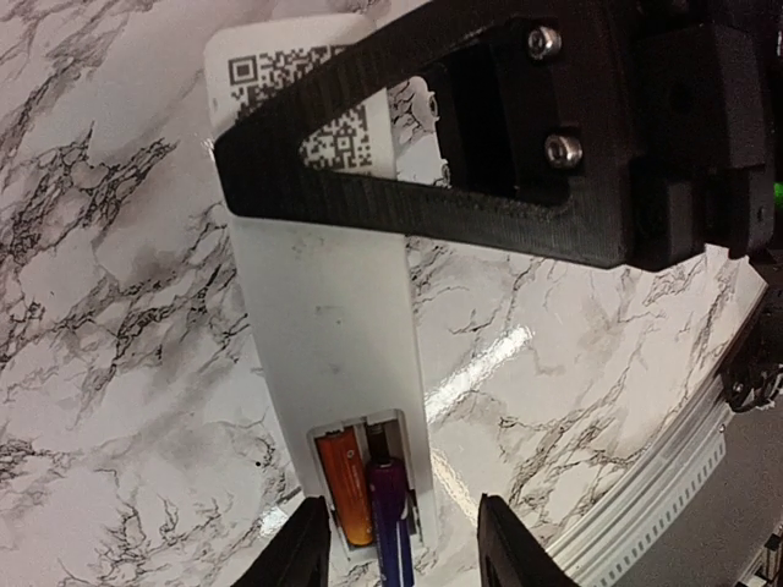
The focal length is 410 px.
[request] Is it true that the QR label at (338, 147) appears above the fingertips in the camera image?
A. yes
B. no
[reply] A
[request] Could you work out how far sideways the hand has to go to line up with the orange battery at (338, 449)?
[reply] left: 1.6 centimeters
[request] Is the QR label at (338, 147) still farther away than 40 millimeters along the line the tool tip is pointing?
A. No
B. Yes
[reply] A
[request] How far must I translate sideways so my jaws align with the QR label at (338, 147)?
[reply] left: 1.3 centimeters
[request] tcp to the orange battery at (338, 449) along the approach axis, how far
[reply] 1.0 centimeters
